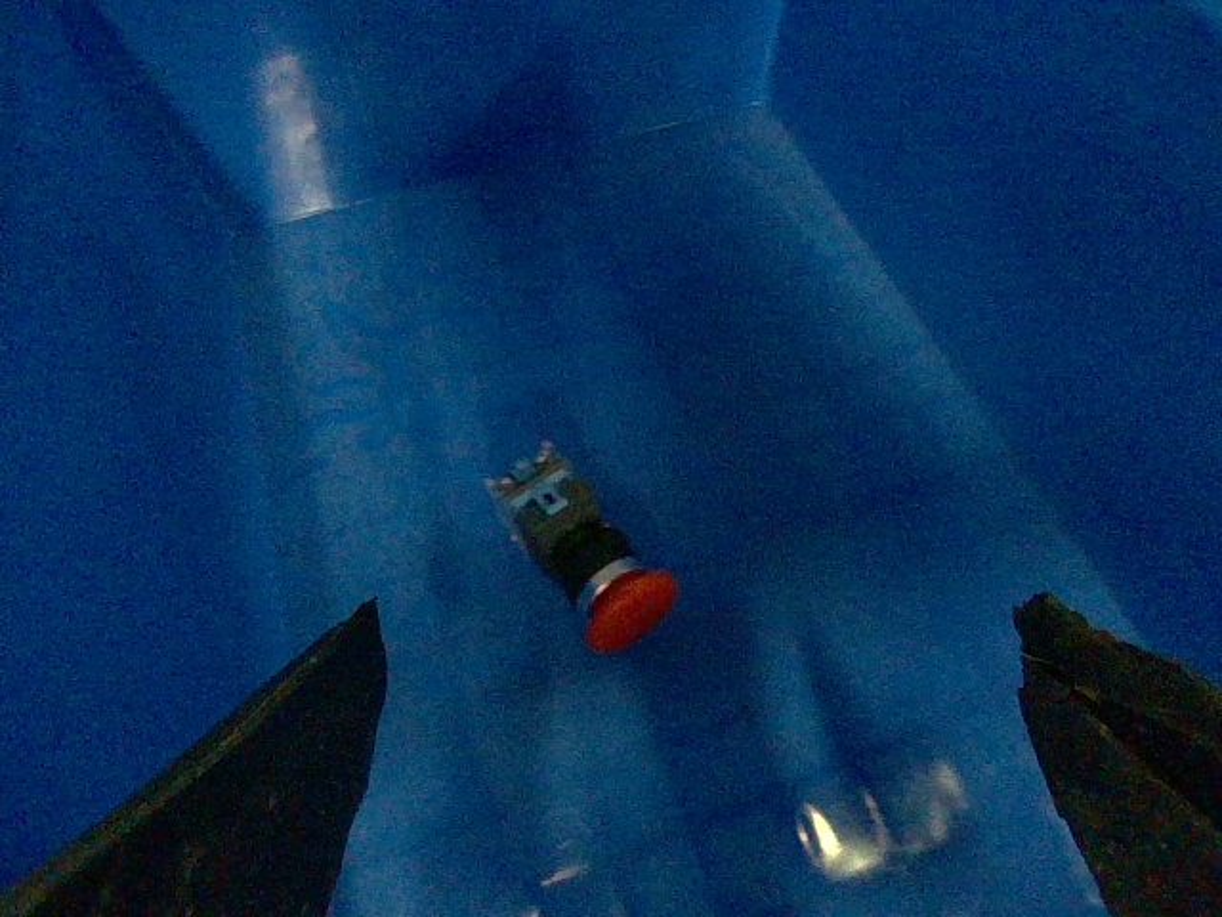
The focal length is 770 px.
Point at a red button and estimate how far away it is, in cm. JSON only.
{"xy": [634, 602], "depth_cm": 25.7}
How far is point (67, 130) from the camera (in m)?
0.247
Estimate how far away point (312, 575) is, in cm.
30.7
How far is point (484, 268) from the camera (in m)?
0.386
